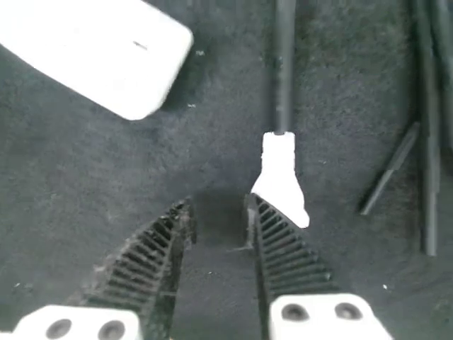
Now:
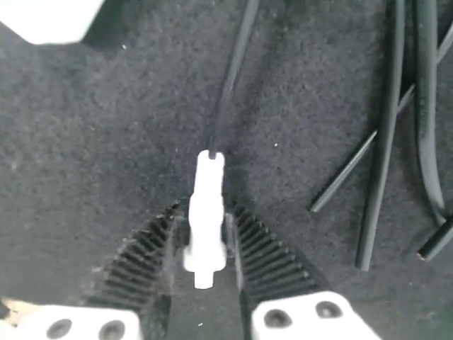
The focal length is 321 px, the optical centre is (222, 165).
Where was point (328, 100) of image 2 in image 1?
[366, 119]
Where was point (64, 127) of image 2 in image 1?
[147, 177]
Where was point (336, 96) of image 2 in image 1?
[373, 114]
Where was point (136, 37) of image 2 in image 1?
[201, 96]
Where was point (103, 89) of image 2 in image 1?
[178, 141]
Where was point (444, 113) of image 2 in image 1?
out of view
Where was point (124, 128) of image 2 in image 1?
[198, 169]
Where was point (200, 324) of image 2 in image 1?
hidden
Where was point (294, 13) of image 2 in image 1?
[329, 55]
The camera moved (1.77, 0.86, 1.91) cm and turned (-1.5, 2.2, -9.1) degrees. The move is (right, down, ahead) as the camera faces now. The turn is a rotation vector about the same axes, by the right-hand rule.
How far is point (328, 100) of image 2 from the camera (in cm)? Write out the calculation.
Match in image 1: (366, 119)
Lens distortion: small
Corrected for the turn = (366, 119) rotated by (1.5, -2.2, 9.1) degrees = (358, 133)
Shift in y = 133 − 100 = 33 px
Pixels from centre = 133 − 165 = -32 px
Depth = (focal length × move down − pixels from centre × move ahead) / shift = (321 × 0.86 − (-32) × 1.91) / 33 = (276.06 − (-61.12)) / 33 = 337.18 / 33 = 10.2 cm
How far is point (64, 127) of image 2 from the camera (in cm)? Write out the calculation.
Match in image 1: (147, 177)
Lens distortion: small
Corrected for the turn = (147, 177) rotated by (1.5, -2.2, 9.1) degrees = (134, 156)
Shift in x = 134 − 64 = 70 px
Pixels from centre = 134 − 222 = -88 px
Depth = (focal length × move right − pixels from centre × move ahead) / shift = (321 × 1.77 − (-88) × 1.91) / 70 = (568.17 − (-168.08)) / 70 = 736.25 / 70 = 10.5 cm
